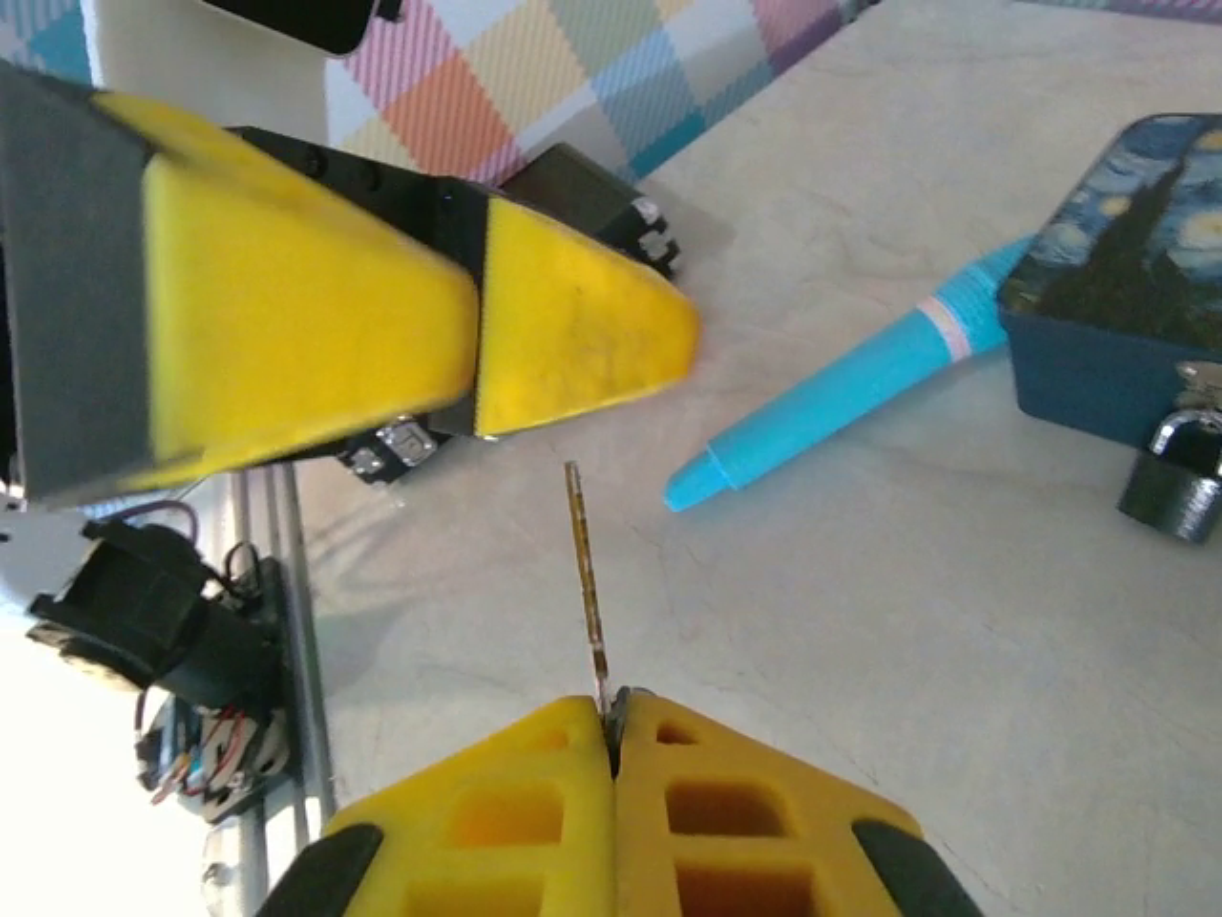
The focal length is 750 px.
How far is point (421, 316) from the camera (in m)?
0.091
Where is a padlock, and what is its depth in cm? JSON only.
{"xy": [1173, 478], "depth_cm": 29.0}
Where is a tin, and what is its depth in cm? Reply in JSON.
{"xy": [1127, 268], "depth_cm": 29.9}
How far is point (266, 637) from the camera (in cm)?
52.4
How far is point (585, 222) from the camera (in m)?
0.545
